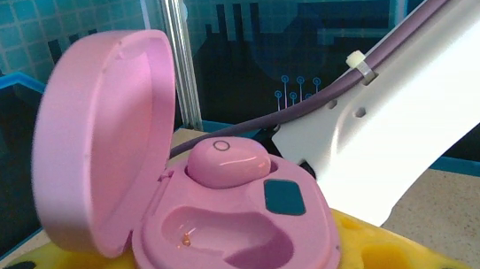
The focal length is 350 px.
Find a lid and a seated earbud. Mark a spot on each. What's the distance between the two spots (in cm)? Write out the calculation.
Lid: at (106, 112), depth ≈ 6.7 cm
Seated earbud: at (223, 163), depth ≈ 7.9 cm
Gap across the image ≈ 2.5 cm
Depth gap = 7.9 − 6.7 = 1.2 cm
Total distance = √(gap across the image² + depth gap²) = √(2.5² + 1.2²) = 2.8 cm
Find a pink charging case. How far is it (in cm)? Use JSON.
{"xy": [251, 249], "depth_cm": 6.3}
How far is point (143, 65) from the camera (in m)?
0.08
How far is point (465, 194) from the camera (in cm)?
55.1
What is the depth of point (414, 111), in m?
0.16
